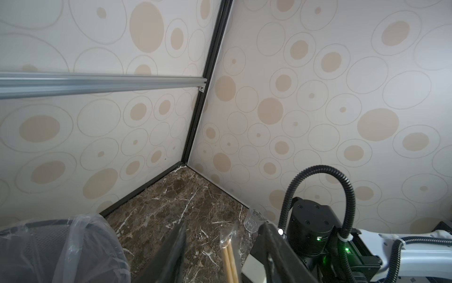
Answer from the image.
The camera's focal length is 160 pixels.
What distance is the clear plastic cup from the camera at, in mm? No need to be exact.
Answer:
The image puts the clear plastic cup at a depth of 704 millimetres.
